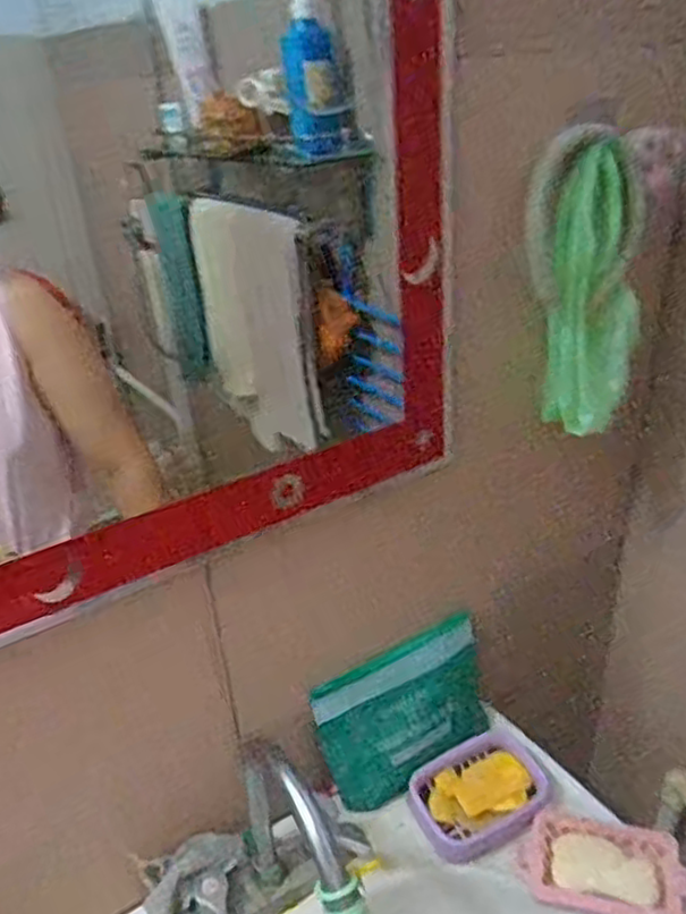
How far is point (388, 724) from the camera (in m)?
0.738
